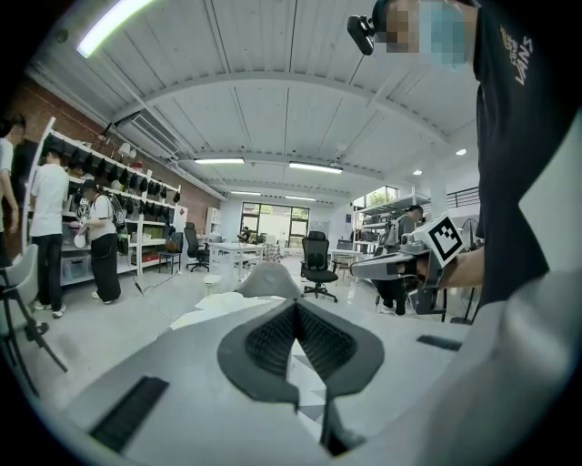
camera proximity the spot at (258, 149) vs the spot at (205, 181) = spot at (258, 149)
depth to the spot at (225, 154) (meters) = 3.0
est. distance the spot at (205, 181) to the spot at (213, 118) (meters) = 3.4
